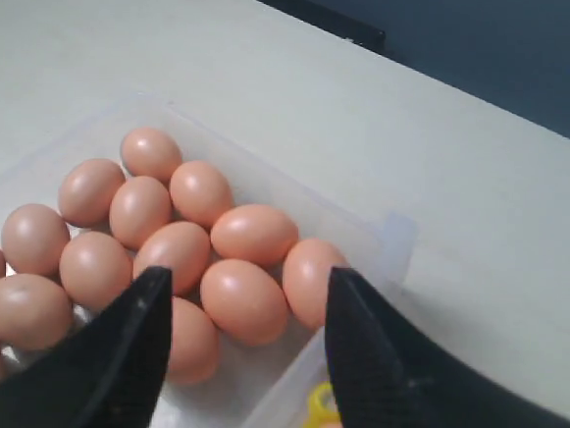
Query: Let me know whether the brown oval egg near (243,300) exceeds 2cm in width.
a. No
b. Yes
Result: b
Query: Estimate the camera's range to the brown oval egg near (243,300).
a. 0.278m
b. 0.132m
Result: a
